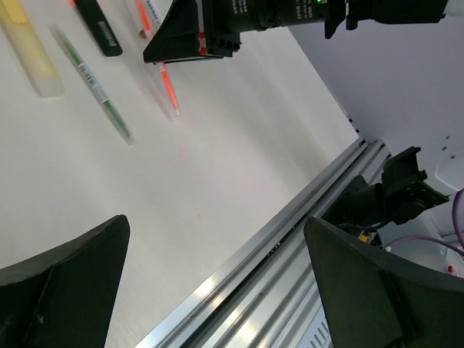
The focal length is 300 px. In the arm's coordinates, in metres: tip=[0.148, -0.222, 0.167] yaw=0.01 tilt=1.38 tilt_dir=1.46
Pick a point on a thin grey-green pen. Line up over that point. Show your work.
Thin grey-green pen: at (95, 87)
Spot straight below the gripper: (119, 276)
Gap right in the picture ≈ -0.062 m
Gap up in the picture ≈ 0.191 m
Picture right, in the arm's axes = (cos(yaw), sin(yaw)) = (cos(0.01), sin(0.01)) = (1.000, 0.010)
Picture up, in the arm's axes = (-sin(yaw), cos(yaw)) = (-0.010, 1.000)
Move = gap right × picture right + gap up × picture up = -0.062 × (1.000, 0.010) + 0.191 × (-0.010, 1.000) = (-0.064, 0.190) m
Goal = tip + move = (0.148, -0.222) + (-0.064, 0.190) = (0.084, -0.032) m
Distance to move = √((-0.064)² + 0.190²) = 0.200 m
Lined up before moving (within 0.02 m)? 0.200 ≥ 0.02, so no
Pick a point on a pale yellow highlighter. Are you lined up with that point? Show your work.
Pale yellow highlighter: at (44, 77)
Spot straight below the gripper: (119, 276)
Gap right in the picture ≈ -0.108 m
Gap up in the picture ≈ 0.176 m
Picture right, in the arm's axes = (cos(yaw), sin(yaw)) = (cos(0.01), sin(0.01)) = (1.000, 0.010)
Picture up, in the arm's axes = (-sin(yaw), cos(yaw)) = (-0.010, 1.000)
Move = gap right × picture right + gap up × picture up = -0.108 × (1.000, 0.010) + 0.176 × (-0.010, 1.000) = (-0.110, 0.175) m
Goal = tip + move = (0.148, -0.222) + (-0.110, 0.175) = (0.038, -0.047) m
Distance to move = √((-0.110)² + 0.175²) = 0.207 m
Lined up (within 0.02 m)? 0.207 ≥ 0.02, so no
